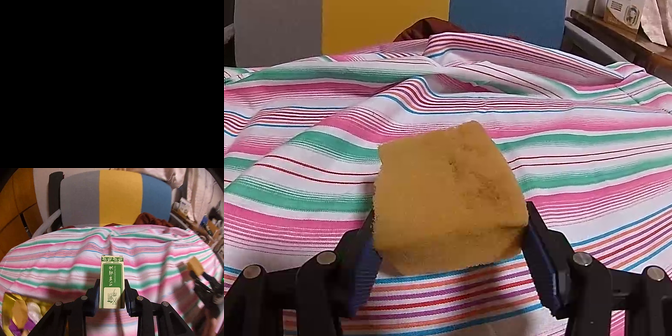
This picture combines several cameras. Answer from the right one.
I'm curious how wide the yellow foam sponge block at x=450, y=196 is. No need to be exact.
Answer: around 6 cm
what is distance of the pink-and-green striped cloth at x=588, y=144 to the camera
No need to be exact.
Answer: around 23 cm
